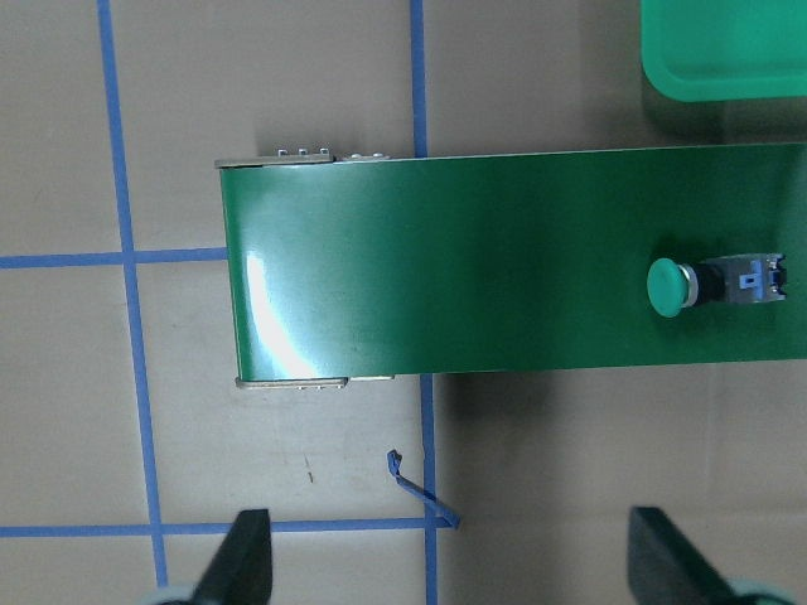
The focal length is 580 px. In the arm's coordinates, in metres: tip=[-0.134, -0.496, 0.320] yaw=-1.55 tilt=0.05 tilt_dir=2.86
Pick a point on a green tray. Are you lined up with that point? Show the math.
Green tray: pixel (708, 49)
Spot straight below the gripper: (429, 333)
Error right in the image ≈ 0.217 m
Error up in the image ≈ 0.208 m
Image right, in the arm's axes = (cos(yaw), sin(yaw)) = (cos(-1.55), sin(-1.55)) = (0.021, -1.000)
Image up, in the arm's axes = (-sin(yaw), cos(yaw)) = (1.000, 0.021)
Move = error right × image right + error up × image up = 0.217 × (0.021, -1.000) + 0.208 × (1.000, 0.021) = (0.213, -0.213) m
Goal = tip + move = (-0.134, -0.496) + (0.213, -0.213) = (0.079, -0.709) m
Distance to move = √(0.213² + (-0.213)²) = 0.301 m
Lined up (within 0.02 m)? 0.301 ≥ 0.02, so no
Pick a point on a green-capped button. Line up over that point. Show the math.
Green-capped button: pixel (668, 286)
Spot straight below the gripper: (429, 333)
Error right in the image ≈ 0.155 m
Error up in the image ≈ 0.036 m
Image right, in the arm's axes = (cos(yaw), sin(yaw)) = (cos(-1.55), sin(-1.55)) = (0.021, -1.000)
Image up, in the arm's axes = (-sin(yaw), cos(yaw)) = (1.000, 0.021)
Move = error right × image right + error up × image up = 0.155 × (0.021, -1.000) + 0.036 × (1.000, 0.021) = (0.039, -0.154) m
Goal = tip + move = (-0.134, -0.496) + (0.039, -0.154) = (-0.095, -0.650) m
Distance to move = √(0.039² + (-0.154)²) = 0.159 m
Lined up to begin with (within 0.02 m)? 0.159 ≥ 0.02, so no
